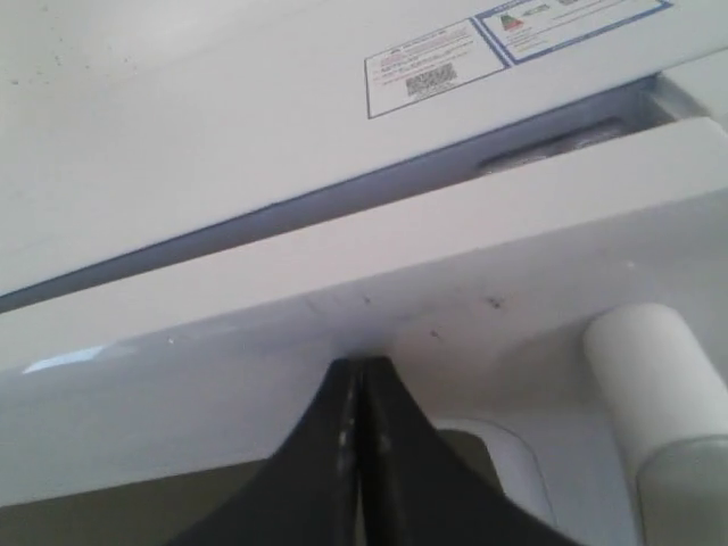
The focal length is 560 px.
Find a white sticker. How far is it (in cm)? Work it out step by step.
Pixel: (451, 57)
Edges: (367, 88), (489, 43)
Apparent span = sqrt((489 - 367)^2 + (88 - 43)^2) = 130 px
Actual span: about 4.5 cm
Distance from the camera = focal length * actual span / apparent span = 560 * 4.5 / 130 = 19.4 cm
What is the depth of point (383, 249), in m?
0.113
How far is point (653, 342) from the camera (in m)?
0.104
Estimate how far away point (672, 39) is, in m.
0.147
